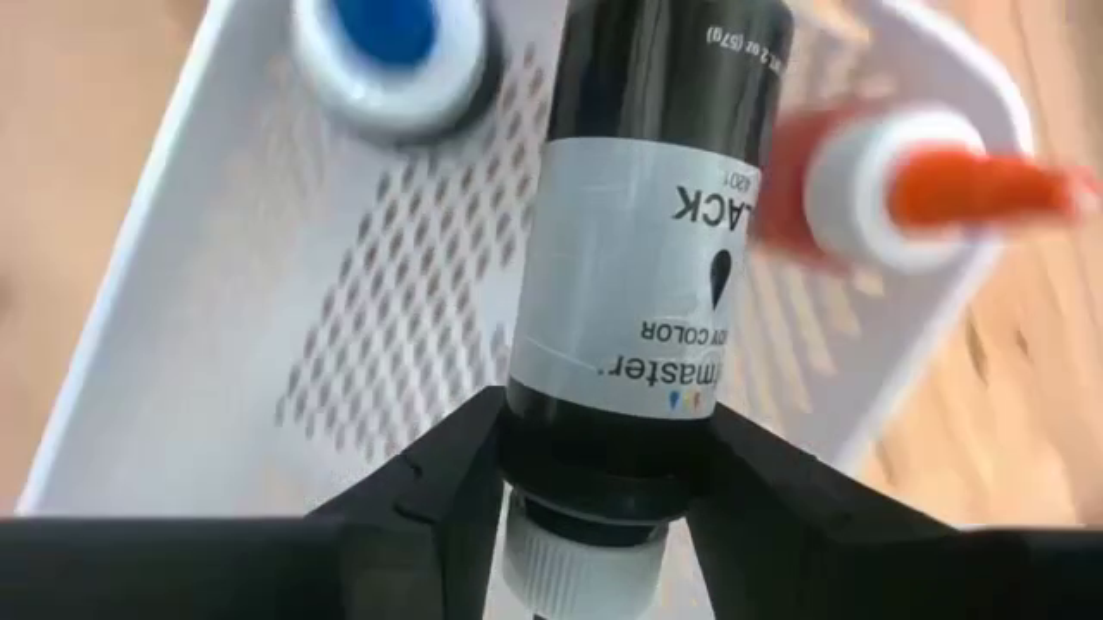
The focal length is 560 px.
The breadth of the white label at pixel (645, 204) is about 3 cm.
The camera sees the black vial at pixel (673, 62) at a depth of 7 cm.
